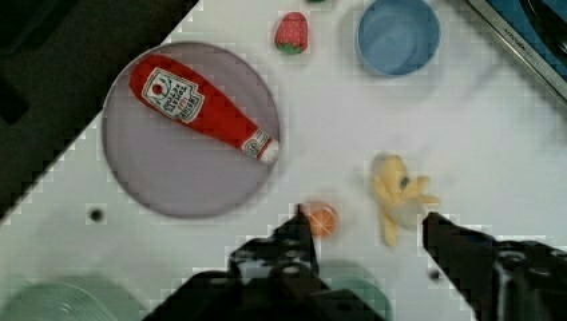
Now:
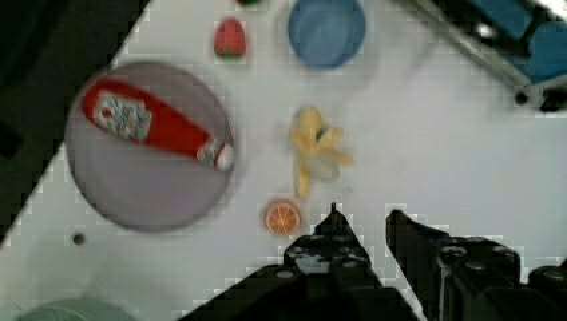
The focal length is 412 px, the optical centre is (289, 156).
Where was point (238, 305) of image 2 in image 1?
on the gripper
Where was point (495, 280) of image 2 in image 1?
on the gripper
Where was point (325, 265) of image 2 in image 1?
on the gripper
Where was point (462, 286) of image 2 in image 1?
on the gripper
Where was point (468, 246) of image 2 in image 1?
on the gripper
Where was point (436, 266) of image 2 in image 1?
on the gripper
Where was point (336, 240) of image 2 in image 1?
on the gripper
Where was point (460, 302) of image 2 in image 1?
on the gripper
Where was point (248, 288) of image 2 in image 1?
on the gripper
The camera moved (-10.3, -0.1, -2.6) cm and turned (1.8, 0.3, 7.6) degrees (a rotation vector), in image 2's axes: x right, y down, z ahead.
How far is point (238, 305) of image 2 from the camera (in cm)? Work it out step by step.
Match in image 1: it moves with the camera, so can't triangulate
Depth ≈ 9.2 cm
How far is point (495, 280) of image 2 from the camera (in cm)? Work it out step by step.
Match in image 1: it moves with the camera, so can't triangulate
Depth ≈ 10.6 cm
